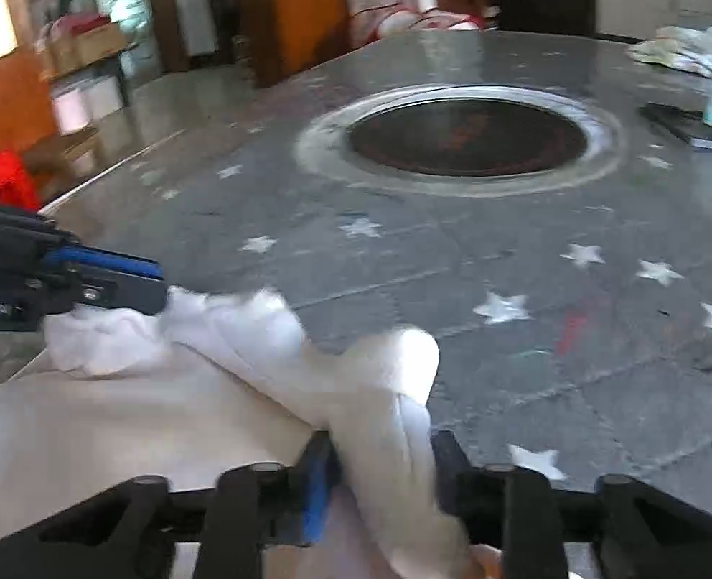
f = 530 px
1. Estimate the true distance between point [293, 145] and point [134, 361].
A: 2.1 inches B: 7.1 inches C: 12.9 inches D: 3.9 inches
C: 12.9 inches
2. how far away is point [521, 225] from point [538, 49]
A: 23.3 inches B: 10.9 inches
A: 23.3 inches
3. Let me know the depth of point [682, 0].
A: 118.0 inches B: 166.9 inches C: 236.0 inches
A: 118.0 inches
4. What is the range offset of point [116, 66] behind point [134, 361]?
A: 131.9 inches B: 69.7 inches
A: 131.9 inches
